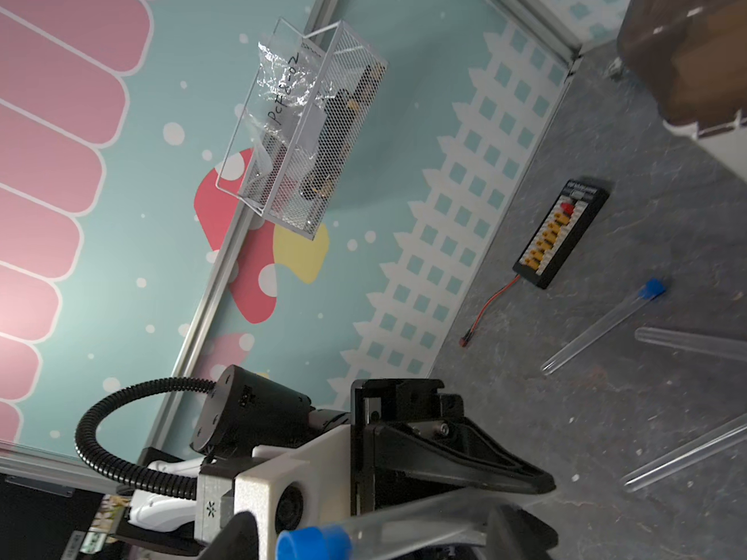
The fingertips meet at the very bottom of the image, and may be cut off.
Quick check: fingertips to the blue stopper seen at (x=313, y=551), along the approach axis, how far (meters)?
0.010 meters
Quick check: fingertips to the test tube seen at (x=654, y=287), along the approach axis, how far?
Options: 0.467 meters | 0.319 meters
0.319 meters
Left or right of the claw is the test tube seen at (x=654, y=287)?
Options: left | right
right
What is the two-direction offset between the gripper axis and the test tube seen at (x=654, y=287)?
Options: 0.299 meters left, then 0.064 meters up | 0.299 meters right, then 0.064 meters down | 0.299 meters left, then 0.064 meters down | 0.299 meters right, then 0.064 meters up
0.299 meters right, then 0.064 meters down
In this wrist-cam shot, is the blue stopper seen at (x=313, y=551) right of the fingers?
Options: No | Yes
No
